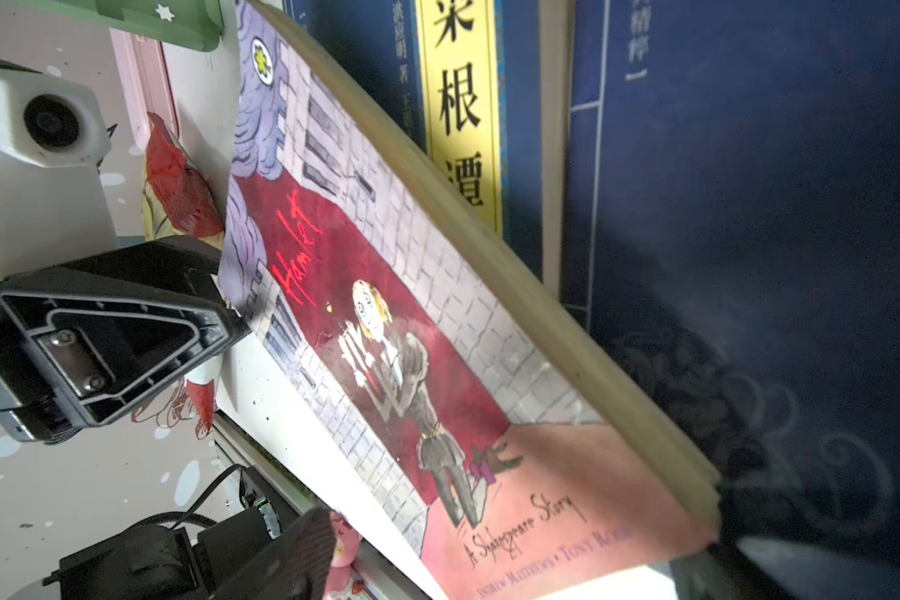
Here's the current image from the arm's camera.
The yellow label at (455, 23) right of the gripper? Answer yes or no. no
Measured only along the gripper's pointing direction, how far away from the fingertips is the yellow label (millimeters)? about 62 mm
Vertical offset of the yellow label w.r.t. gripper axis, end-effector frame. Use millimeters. up 110 mm
